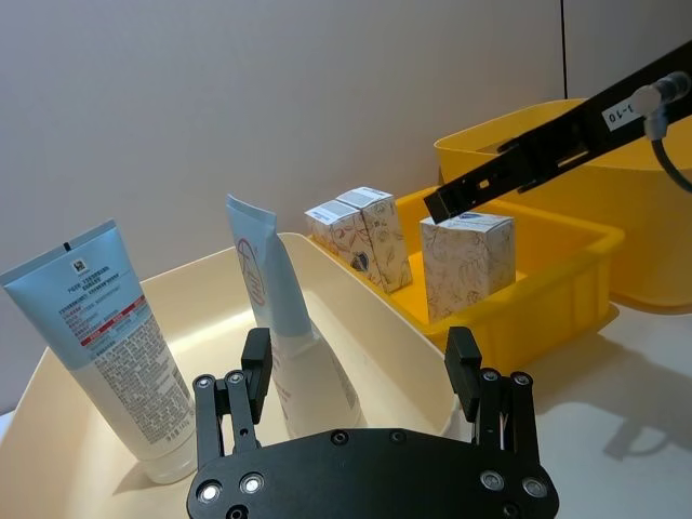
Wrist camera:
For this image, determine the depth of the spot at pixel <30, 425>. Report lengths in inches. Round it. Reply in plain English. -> I'd estimate 11 in.
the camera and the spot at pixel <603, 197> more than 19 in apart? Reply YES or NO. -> NO
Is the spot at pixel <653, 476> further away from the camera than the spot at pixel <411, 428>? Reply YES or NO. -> NO
